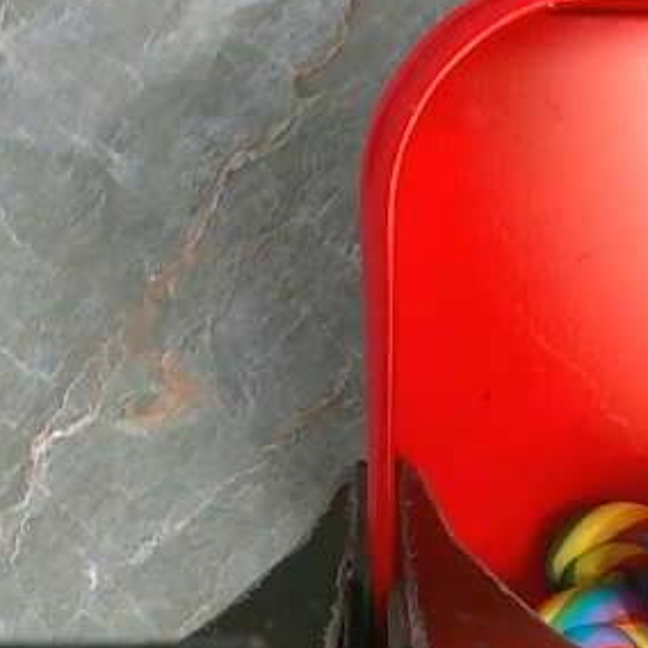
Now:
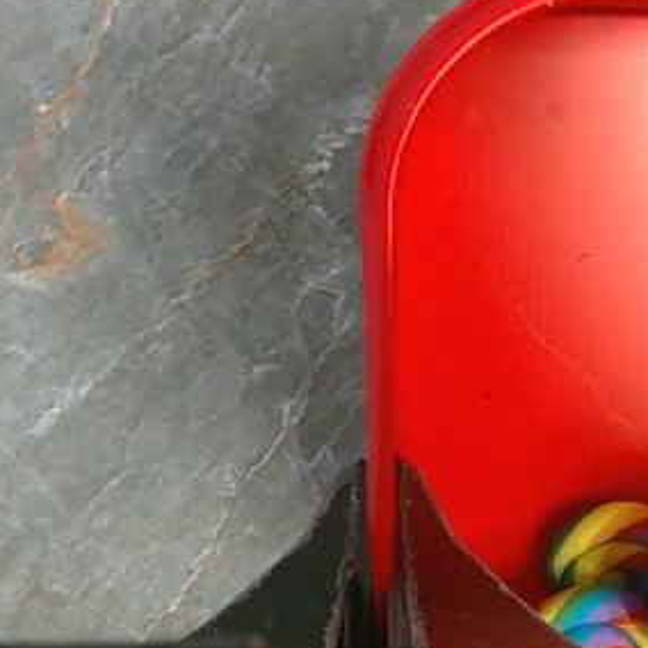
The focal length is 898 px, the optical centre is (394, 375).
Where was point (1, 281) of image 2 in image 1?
[107, 428]
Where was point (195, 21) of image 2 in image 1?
[292, 206]
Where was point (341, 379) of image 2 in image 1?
hidden
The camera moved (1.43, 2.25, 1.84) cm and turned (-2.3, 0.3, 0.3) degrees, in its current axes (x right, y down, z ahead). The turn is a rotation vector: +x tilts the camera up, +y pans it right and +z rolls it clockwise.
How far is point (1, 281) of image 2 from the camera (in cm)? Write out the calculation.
In image 1: (107, 428)
Lens distortion: small
Without the rotation = (107, 428) rotated by (2.3, -0.3, -0.3) degrees = (102, 393)
Parallax in y = 393 − 281 = 112 px
Pixels from centre = 393 − 375 = 18 px
Depth = (focal length × move down − pixels from centre × move ahead) / parallax = (898 × 2.25 − 18 × 1.84) / 112 = (2020.5 − 33.12) / 112 = 1987.38 / 112 = 17.7 cm
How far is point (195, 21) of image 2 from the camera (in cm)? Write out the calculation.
In image 1: (292, 206)
Lens distortion: small
Without the rotation = (292, 206) rotated by (2.3, -0.3, -0.3) degrees = (285, 169)
Parallax in y = 169 − 21 = 148 px
Pixels from centre = 169 − 375 = -206 px
Depth = (focal length × move down − pixels from centre × move ahead) / parallax = (898 × 2.25 − (-206) × 1.84) / 148 = (2020.5 − (-379.04)) / 148 = 2399.54 / 148 = 16.2 cm
